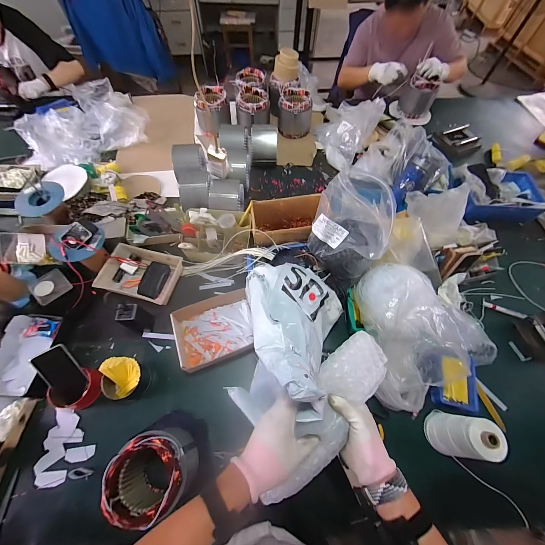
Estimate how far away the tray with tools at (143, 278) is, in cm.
85.3
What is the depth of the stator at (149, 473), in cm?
56.2
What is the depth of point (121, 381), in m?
0.639
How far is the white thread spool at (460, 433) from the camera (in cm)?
61.0
